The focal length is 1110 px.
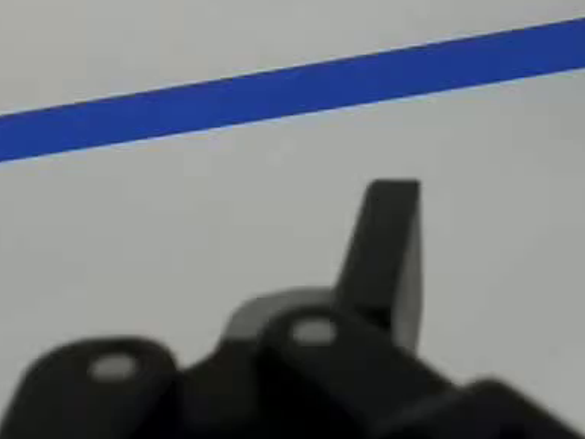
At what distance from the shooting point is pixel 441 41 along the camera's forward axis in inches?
18.54

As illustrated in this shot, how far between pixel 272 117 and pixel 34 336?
191 millimetres

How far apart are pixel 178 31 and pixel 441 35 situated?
4.50 inches

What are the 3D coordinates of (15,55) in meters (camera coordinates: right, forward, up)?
(-0.120, 0.520, 0.074)

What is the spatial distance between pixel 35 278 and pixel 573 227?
269 mm

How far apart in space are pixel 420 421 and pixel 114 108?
17.51 inches

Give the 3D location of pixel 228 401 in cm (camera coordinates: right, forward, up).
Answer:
(-0.6, 11.8, -1.8)

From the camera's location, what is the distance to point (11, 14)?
0.508 m

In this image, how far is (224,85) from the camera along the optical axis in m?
0.507

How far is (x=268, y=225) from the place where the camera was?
547 mm

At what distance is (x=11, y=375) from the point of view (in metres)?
0.640

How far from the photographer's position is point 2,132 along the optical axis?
21.52 inches

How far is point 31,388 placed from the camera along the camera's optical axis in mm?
114

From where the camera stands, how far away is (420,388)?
10.7 cm

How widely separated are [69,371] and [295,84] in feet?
1.286

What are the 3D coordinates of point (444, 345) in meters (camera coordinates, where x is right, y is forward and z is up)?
(0.077, 0.568, -0.064)

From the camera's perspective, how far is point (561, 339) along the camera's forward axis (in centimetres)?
55.2

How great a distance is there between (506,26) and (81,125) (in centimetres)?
20.2
